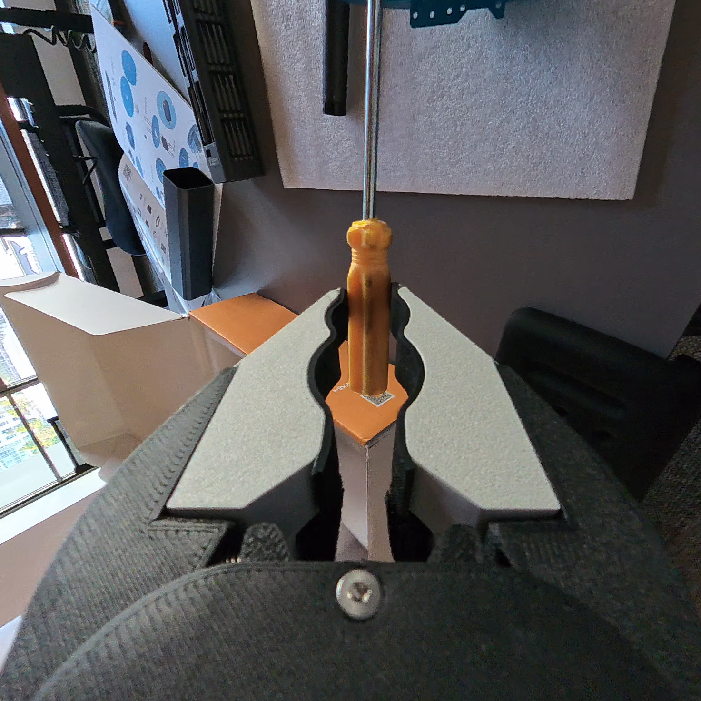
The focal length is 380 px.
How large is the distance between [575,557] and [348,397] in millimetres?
246

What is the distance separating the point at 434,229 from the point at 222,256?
0.35m

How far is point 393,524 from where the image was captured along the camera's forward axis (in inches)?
11.91

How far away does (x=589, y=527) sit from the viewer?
6.1cm

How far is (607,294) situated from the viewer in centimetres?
19.1

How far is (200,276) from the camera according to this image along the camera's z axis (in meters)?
0.54

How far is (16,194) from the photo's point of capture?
1386mm

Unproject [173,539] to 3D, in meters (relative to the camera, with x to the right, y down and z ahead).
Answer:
(-0.027, 0.029, 0.064)

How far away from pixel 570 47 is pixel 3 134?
1450 millimetres

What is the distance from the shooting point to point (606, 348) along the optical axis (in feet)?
0.63

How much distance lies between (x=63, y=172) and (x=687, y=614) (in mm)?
1573

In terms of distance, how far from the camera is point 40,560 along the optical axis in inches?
151.49

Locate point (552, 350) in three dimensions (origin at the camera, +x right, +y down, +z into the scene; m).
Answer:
(0.114, -0.001, 0.208)

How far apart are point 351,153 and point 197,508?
0.889 ft

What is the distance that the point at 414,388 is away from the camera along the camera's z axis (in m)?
0.10

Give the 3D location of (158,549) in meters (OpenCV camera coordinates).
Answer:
(-0.029, 0.030, 0.063)

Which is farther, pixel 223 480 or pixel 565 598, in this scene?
pixel 223 480

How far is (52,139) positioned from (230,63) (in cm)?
116.5

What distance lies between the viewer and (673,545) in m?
0.94
